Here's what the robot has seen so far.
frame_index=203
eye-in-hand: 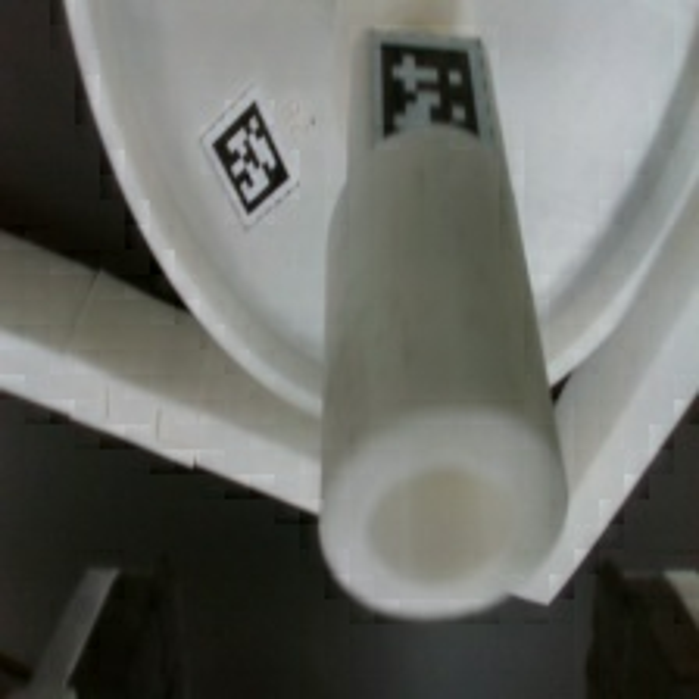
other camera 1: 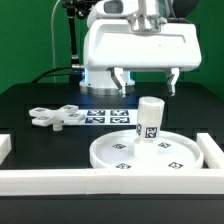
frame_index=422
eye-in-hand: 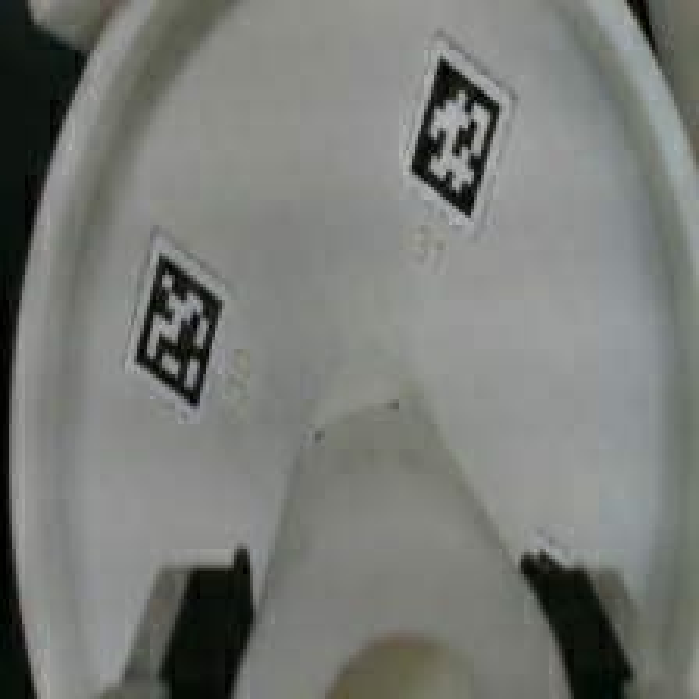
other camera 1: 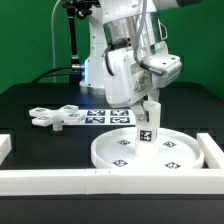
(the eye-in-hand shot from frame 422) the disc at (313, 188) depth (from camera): 15 cm
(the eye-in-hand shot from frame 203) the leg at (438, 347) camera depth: 8 cm
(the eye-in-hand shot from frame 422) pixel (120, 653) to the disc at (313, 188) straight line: 10 cm
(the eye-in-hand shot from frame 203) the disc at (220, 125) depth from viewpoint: 17 cm
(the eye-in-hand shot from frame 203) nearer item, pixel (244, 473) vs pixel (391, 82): pixel (391, 82)
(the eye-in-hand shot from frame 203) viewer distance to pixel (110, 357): 19 cm
